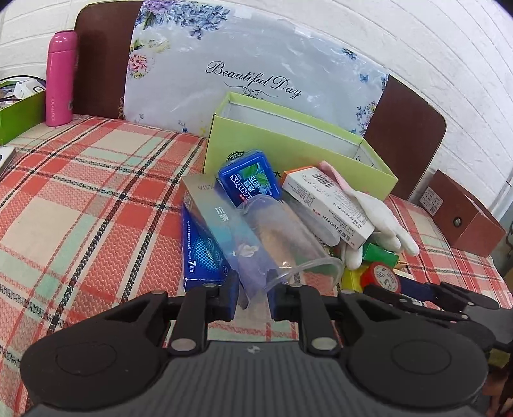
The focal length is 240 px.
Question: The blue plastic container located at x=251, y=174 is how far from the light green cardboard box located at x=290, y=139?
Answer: approx. 3.0 in

